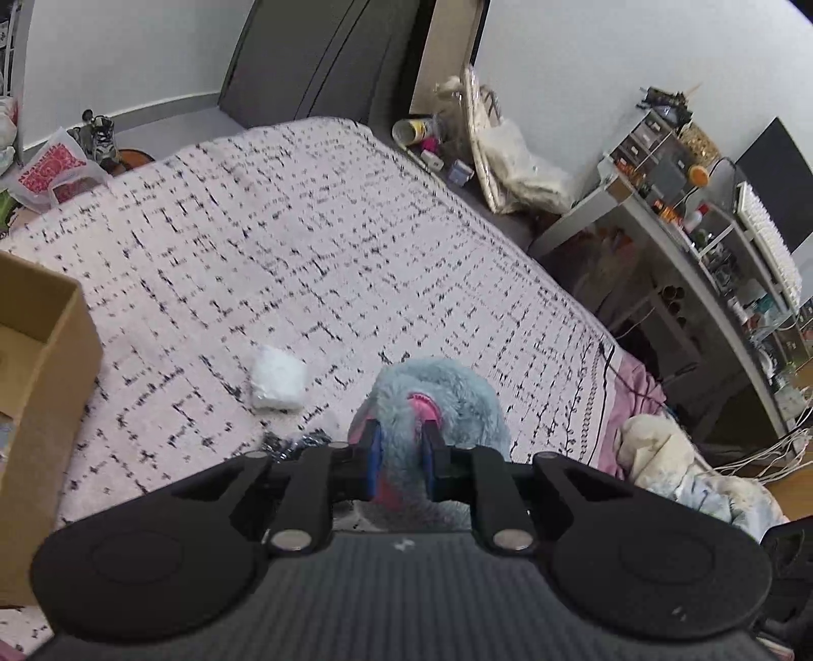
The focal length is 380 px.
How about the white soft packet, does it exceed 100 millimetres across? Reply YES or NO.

NO

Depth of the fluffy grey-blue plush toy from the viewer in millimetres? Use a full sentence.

The z-distance from the camera to the fluffy grey-blue plush toy is 162 millimetres.

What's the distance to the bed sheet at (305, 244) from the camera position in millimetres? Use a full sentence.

From where the picture was taken, the bed sheet is about 389 millimetres away.

